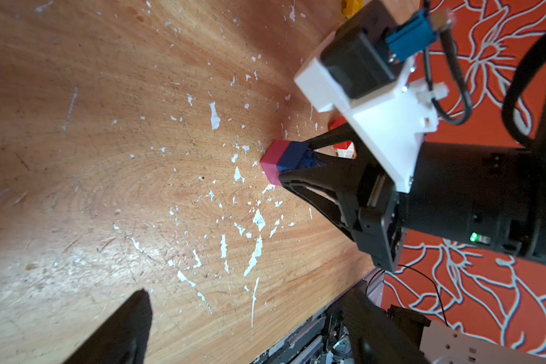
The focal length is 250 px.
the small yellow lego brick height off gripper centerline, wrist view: Up 4 inches
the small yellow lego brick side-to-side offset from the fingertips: Right 5 inches
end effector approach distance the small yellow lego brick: 12 inches
